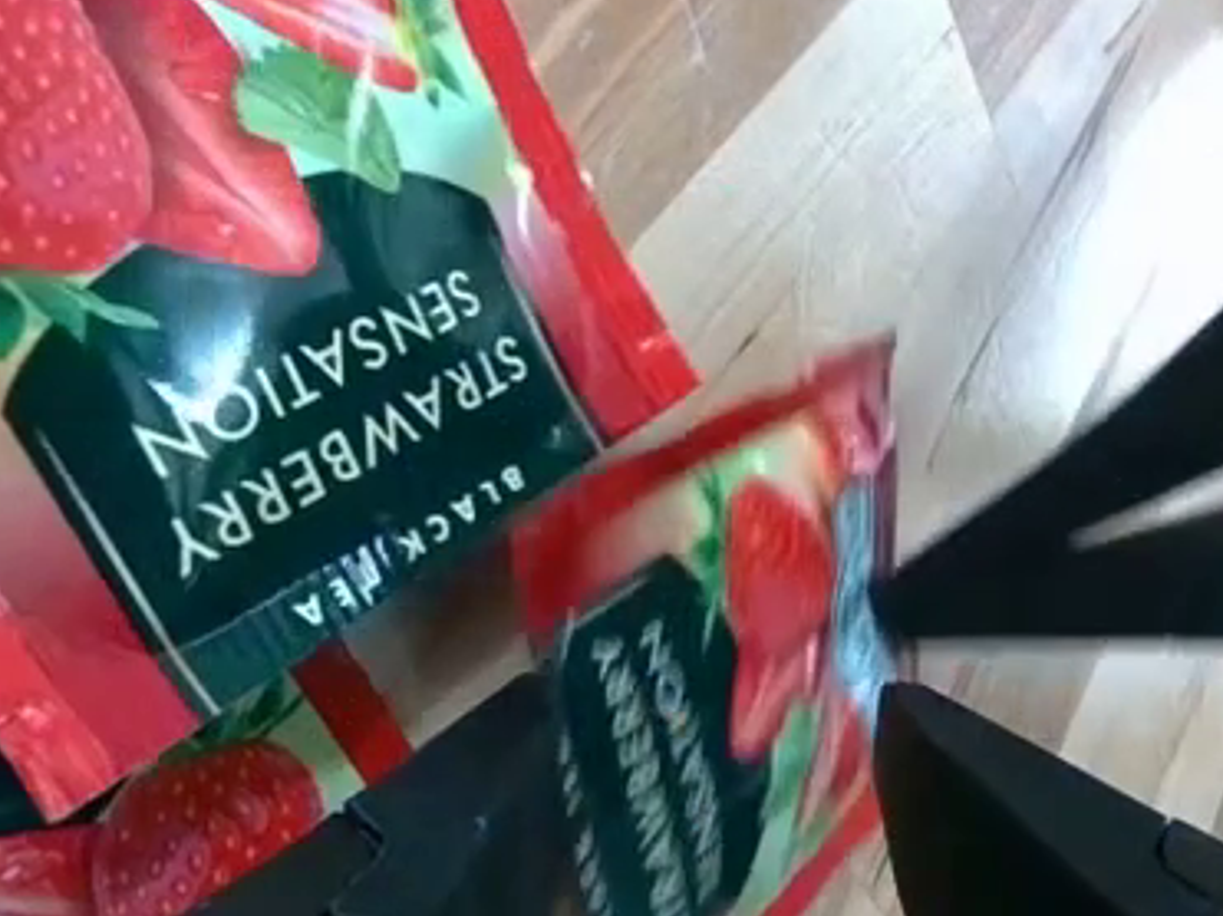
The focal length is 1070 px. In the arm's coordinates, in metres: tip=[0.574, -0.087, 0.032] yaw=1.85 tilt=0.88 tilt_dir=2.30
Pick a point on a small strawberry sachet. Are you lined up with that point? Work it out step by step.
Small strawberry sachet: at (703, 555)
Spot straight below the gripper: (683, 727)
Error right in the image ~ 0.003 m
Error up in the image ~ 0.018 m
Image right, in the arm's axes = (cos(yaw), sin(yaw)) = (cos(1.85), sin(1.85)) = (-0.276, 0.961)
Image up, in the arm's axes = (-sin(yaw), cos(yaw)) = (-0.961, -0.276)
Move = error right * image right + error up * image up = 0.003 * (-0.276, 0.961) + 0.018 * (-0.961, -0.276) = (-0.018, -0.002) m
Goal = tip + move = (0.574, -0.087) + (-0.018, -0.002) = (0.556, -0.089) m
Distance to move = sqrt((-0.018)**2 + (-0.002)**2) = 0.018 m
Lined up (within 0.02 m)? 0.018 < 0.02, so yes
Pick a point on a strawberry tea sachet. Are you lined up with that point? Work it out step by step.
Strawberry tea sachet: at (123, 238)
Spot straight below the gripper: (683, 727)
Error right in the image ~ -0.058 m
Error up in the image ~ 0.040 m
Image right, in the arm's axes = (cos(yaw), sin(yaw)) = (cos(1.85), sin(1.85)) = (-0.276, 0.961)
Image up, in the arm's axes = (-sin(yaw), cos(yaw)) = (-0.961, -0.276)
Move = error right * image right + error up * image up = -0.058 * (-0.276, 0.961) + 0.040 * (-0.961, -0.276) = (-0.022, -0.067) m
Goal = tip + move = (0.574, -0.087) + (-0.022, -0.067) = (0.552, -0.154) m
Distance to move = sqrt((-0.022)**2 + (-0.067)**2) = 0.071 m
Lined up (within 0.02 m)? 0.071 >= 0.02, so no
